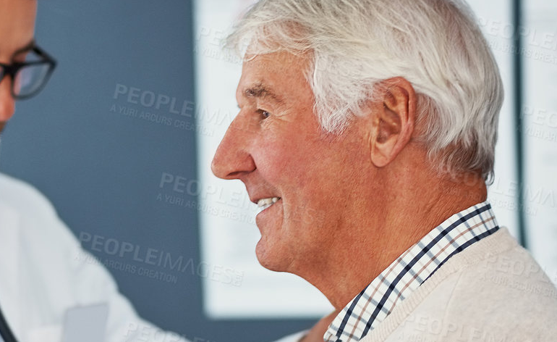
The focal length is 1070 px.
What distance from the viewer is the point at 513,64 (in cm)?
243

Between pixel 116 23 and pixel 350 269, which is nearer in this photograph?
pixel 350 269

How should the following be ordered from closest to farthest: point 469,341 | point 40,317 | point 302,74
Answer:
point 469,341, point 302,74, point 40,317

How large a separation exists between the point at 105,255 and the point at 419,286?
181 centimetres

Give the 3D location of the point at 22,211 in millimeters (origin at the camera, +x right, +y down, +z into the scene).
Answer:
(-431, 68, 1777)

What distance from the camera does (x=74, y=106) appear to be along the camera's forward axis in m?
2.79

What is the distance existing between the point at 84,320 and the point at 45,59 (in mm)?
400

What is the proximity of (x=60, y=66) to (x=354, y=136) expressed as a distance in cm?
187

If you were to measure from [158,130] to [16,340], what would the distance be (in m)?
1.33

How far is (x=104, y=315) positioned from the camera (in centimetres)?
166

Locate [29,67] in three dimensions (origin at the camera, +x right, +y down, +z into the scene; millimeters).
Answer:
(-383, -159, 1637)

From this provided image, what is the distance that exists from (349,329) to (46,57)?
0.73m

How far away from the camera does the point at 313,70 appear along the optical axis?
108cm

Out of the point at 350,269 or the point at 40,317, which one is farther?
the point at 40,317

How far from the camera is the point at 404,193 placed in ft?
3.52

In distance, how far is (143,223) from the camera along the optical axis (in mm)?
2713

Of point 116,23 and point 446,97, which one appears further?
point 116,23

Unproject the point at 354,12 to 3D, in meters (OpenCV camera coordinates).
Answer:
(0.07, -0.15, 1.07)

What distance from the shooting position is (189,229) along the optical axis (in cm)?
268

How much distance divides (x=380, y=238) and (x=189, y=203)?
164cm

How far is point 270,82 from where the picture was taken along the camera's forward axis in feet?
3.64

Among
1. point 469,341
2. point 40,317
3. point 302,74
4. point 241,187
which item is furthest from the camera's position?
point 241,187

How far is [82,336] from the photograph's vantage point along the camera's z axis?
1617 millimetres
